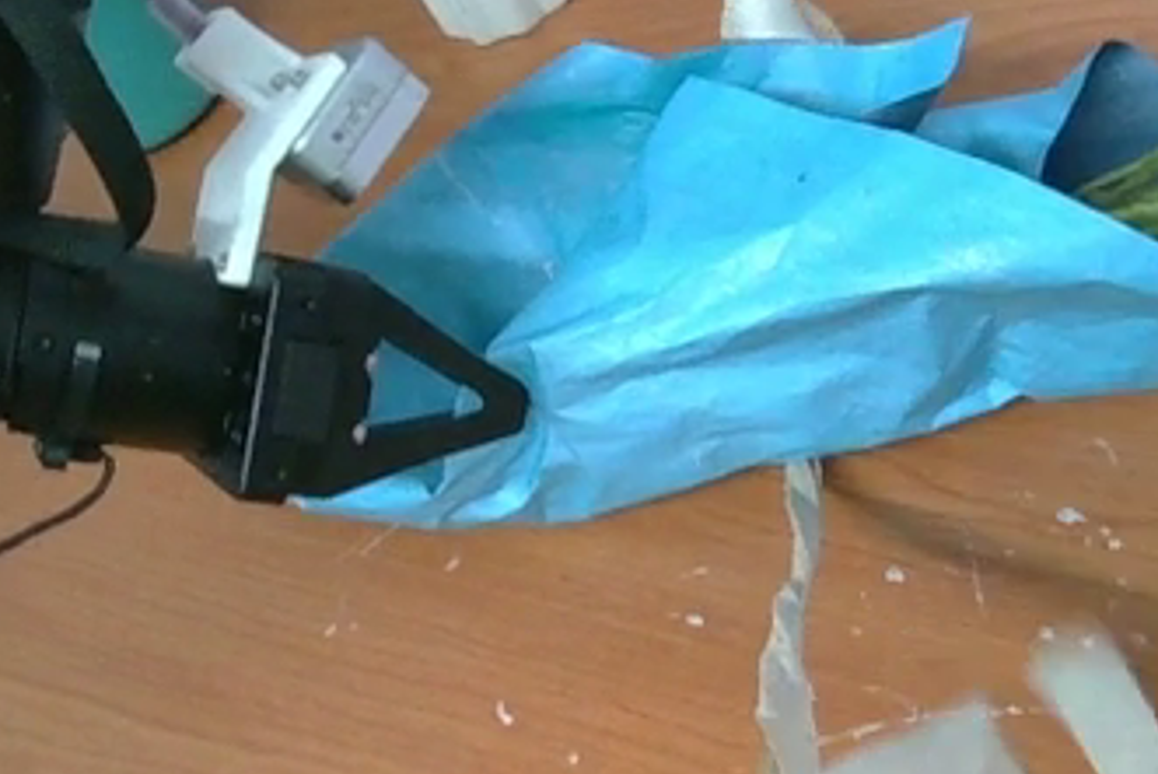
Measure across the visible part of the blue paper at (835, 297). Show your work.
Real size ≈ 14.1 cm
Edges: (785, 43), (866, 448)
Size in pixels = √((866 - 785)² + (448 - 43)²) = 413 px
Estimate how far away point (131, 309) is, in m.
0.359
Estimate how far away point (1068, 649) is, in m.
0.398
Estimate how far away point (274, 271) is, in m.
0.359
